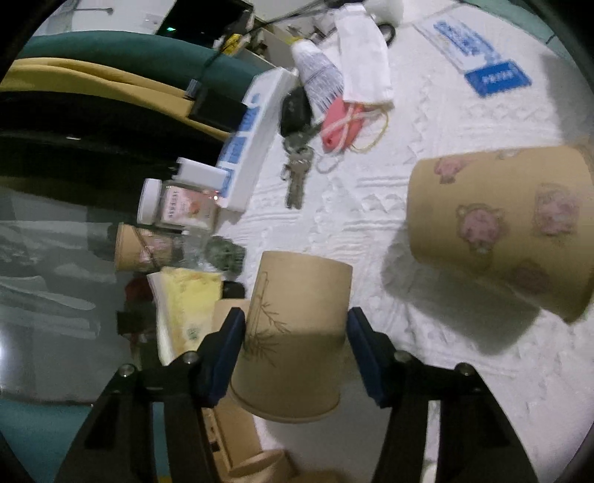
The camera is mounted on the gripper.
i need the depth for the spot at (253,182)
25.1 centimeters

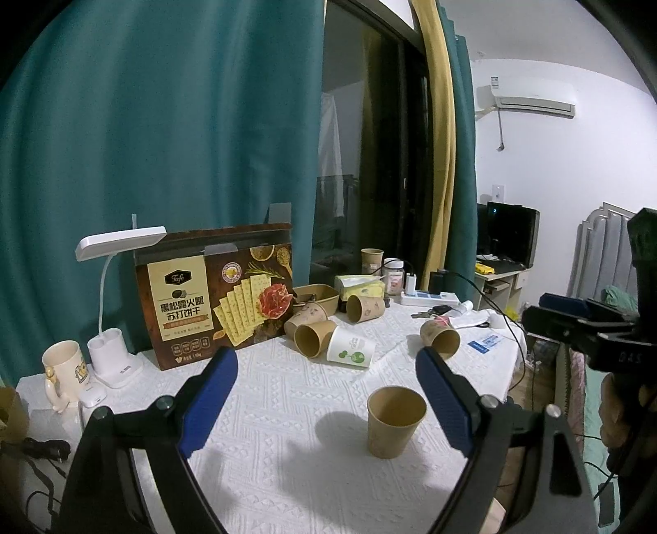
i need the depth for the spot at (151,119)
34.0 centimeters

